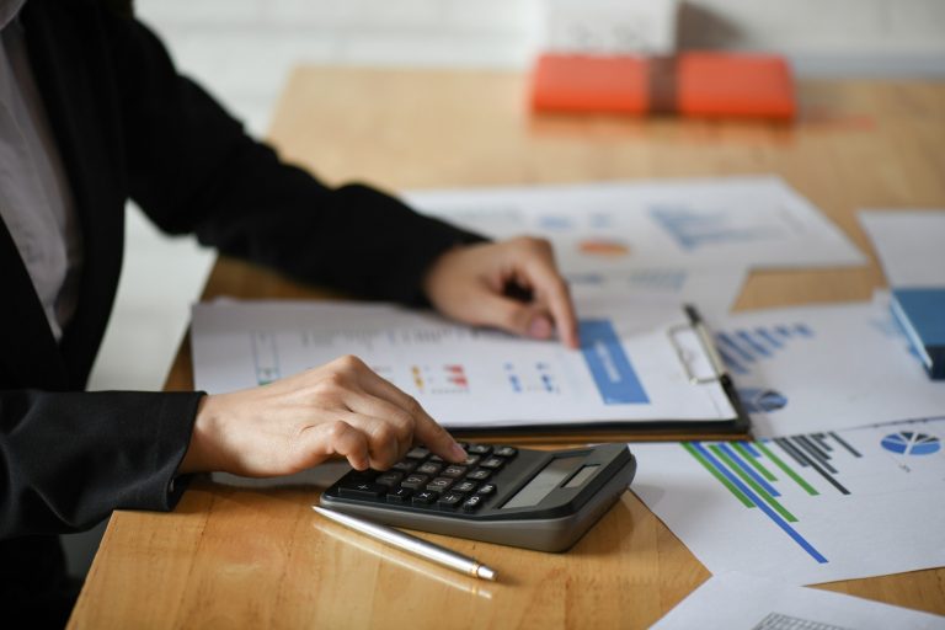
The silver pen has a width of 9 millimeters.
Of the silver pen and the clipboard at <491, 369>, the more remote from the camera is the clipboard.
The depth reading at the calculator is 1027 millimeters.
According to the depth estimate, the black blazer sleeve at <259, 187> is 1370 millimeters from the camera.
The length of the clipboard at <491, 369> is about 359 millimeters.
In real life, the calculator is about 175 millimeters long.
